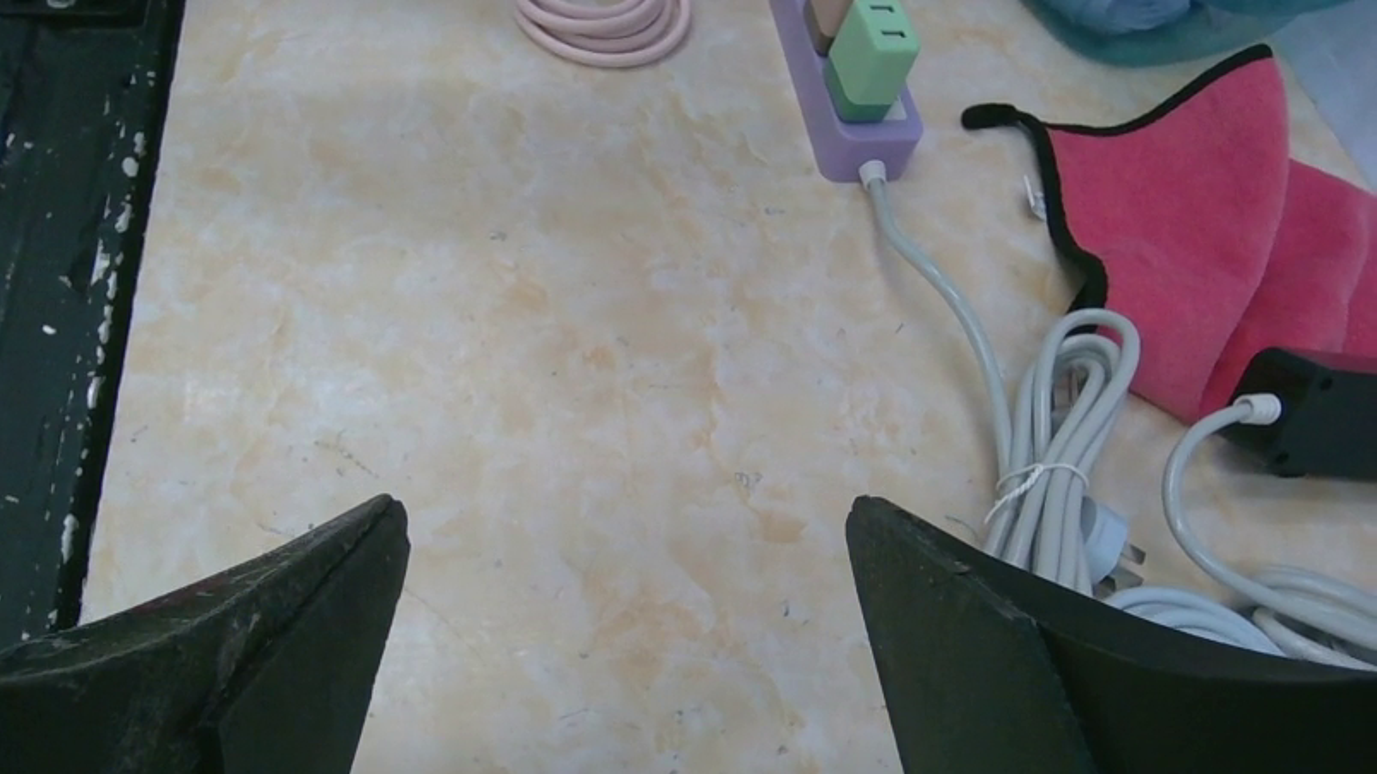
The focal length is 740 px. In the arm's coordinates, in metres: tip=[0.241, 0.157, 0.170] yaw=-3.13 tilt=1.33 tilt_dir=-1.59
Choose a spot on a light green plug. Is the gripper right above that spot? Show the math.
Light green plug: pixel (876, 43)
Where the gripper would land: (584, 647)
Offset right in the image ≈ 0.120 m
Offset up in the image ≈ 0.263 m
Image right, in the arm's axes = (cos(yaw), sin(yaw)) = (cos(-3.13), sin(-3.13)) = (-1.000, -0.012)
Image up, in the arm's axes = (-sin(yaw), cos(yaw)) = (0.012, -1.000)
Move = offset right × image right + offset up × image up = 0.120 × (-1.000, -0.012) + 0.263 × (0.012, -1.000) = (-0.117, -0.264) m
Target = tip + move = (0.241, 0.157) + (-0.117, -0.264) = (0.124, -0.107) m
Length of the move = √((-0.117)² + (-0.264)²) = 0.289 m
Lined up (within 0.02 m)? 0.289 ≥ 0.02, so no
